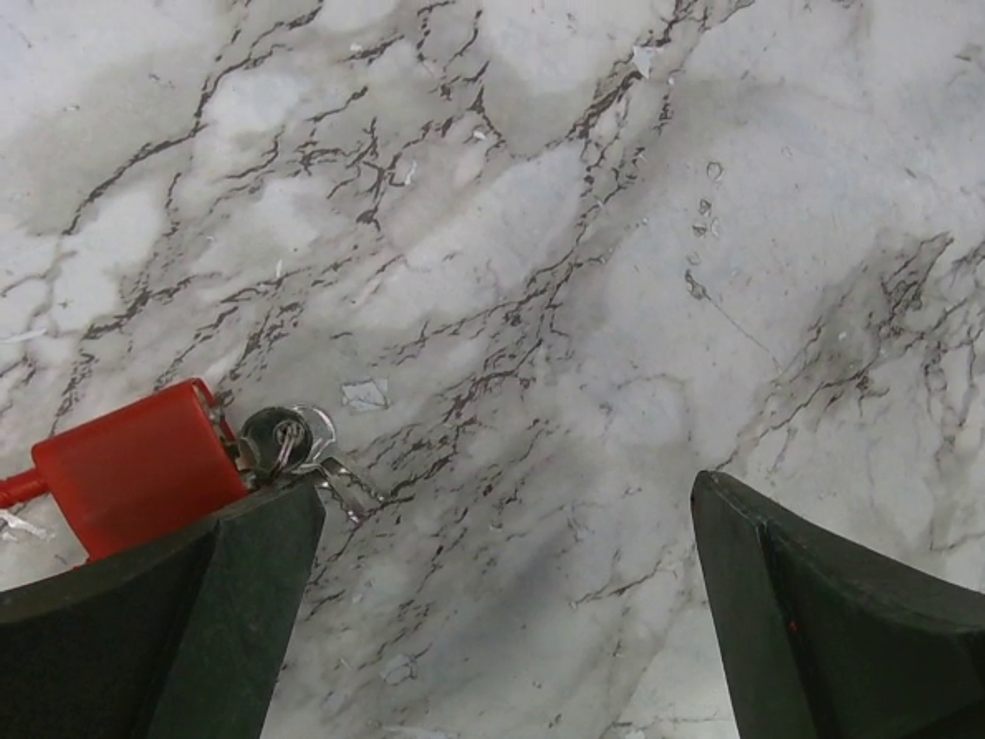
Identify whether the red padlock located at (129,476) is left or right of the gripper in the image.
left

